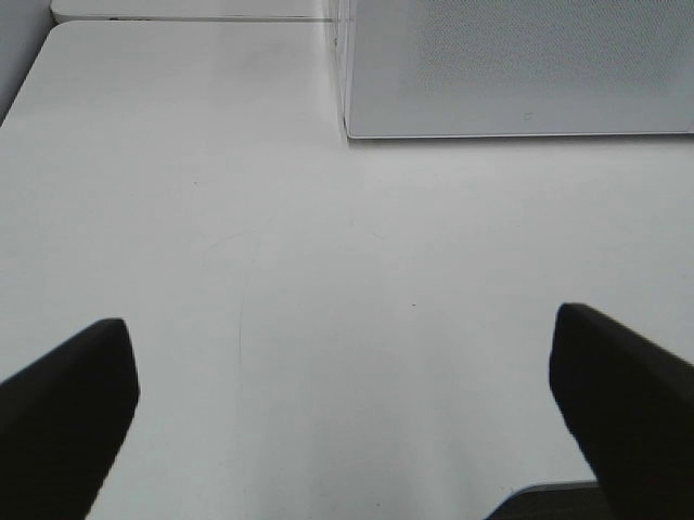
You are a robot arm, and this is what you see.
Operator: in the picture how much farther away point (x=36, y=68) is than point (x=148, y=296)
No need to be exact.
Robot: 19 cm.
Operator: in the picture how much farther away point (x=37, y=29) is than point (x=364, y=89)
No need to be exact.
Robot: 16 cm.
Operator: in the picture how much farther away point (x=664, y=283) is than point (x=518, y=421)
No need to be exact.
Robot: 8 cm.
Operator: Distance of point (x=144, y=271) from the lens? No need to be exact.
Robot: 42 cm.
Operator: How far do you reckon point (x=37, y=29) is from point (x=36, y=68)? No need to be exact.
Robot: 7 cm.
